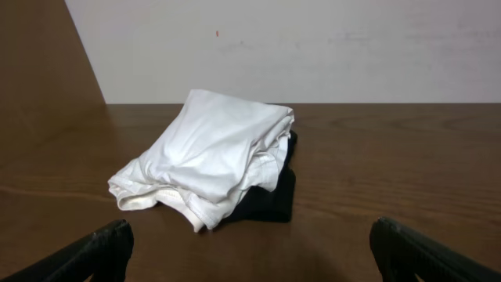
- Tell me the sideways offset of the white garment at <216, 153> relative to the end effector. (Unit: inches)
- left: 1.7 inches
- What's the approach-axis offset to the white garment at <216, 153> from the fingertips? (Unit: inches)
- 7.7 inches
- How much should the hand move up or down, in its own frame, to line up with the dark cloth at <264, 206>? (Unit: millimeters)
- down: 126 millimeters
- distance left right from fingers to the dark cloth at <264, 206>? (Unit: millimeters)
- right: 14 millimeters
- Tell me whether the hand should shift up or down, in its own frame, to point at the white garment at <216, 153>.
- down
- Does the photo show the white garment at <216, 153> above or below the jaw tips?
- above
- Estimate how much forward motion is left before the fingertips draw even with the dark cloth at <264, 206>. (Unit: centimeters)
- 16.2 centimeters
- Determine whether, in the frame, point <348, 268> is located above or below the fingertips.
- below
